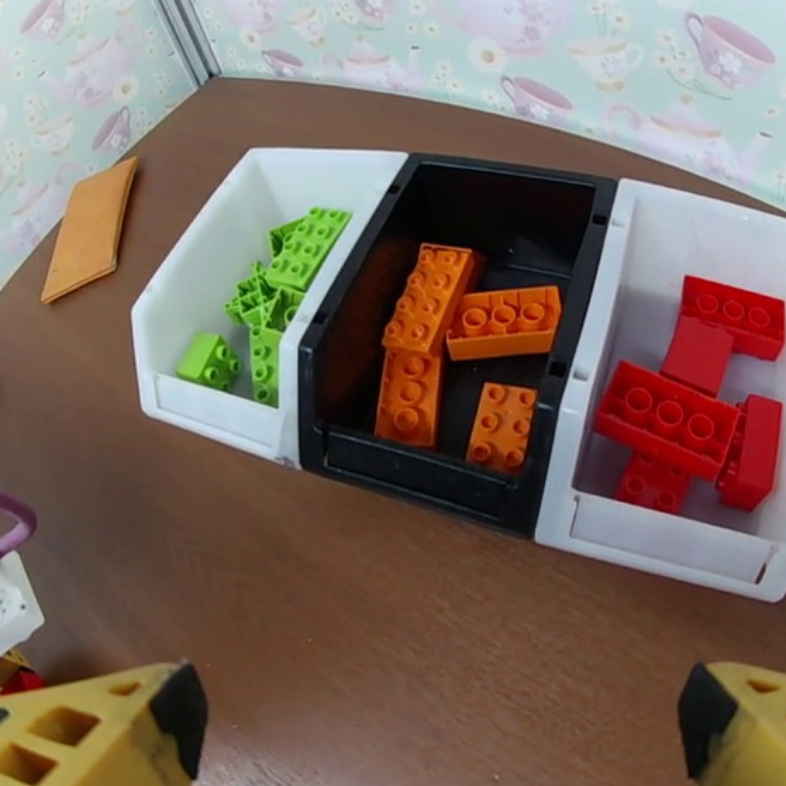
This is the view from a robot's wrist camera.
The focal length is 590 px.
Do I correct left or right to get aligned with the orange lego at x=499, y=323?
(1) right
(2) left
(1) right
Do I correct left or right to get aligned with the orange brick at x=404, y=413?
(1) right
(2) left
(2) left
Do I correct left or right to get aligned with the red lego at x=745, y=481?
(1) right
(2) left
(1) right
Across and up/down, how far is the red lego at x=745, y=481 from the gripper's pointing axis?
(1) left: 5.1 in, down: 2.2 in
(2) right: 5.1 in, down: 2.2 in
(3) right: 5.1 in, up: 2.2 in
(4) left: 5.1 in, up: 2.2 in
(2) right: 5.1 in, down: 2.2 in
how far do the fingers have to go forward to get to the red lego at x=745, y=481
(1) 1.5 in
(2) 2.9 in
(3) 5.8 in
(3) 5.8 in
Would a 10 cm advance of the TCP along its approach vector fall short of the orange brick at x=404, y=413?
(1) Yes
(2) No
(1) Yes
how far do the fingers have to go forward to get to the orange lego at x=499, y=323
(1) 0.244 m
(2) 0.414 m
(1) 0.244 m
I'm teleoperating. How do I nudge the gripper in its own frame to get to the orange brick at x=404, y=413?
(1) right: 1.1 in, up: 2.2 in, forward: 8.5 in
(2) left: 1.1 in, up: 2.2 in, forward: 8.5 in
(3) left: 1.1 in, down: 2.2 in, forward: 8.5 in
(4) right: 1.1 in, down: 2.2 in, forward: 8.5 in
(3) left: 1.1 in, down: 2.2 in, forward: 8.5 in
